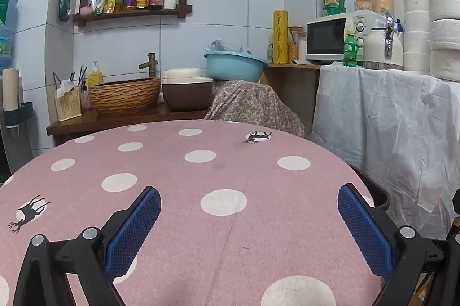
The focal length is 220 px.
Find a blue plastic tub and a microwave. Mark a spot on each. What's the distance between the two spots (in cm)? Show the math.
Blue plastic tub: at (223, 64), depth ≈ 108.3 cm
Microwave: at (325, 32), depth ≈ 105.0 cm
Offset in the image plane ≈ 56.3 cm
Depth offset = 108.3 - 105.0 = 3.3 cm
Total distance = √(offset in the image plane² + depth offset²) = √(56.3² + 3.3²) = 56.4 cm
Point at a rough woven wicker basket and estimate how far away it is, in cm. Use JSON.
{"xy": [123, 95], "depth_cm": 84.7}
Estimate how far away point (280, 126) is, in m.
1.156
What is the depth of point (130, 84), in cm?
85.3
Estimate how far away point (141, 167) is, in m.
0.404
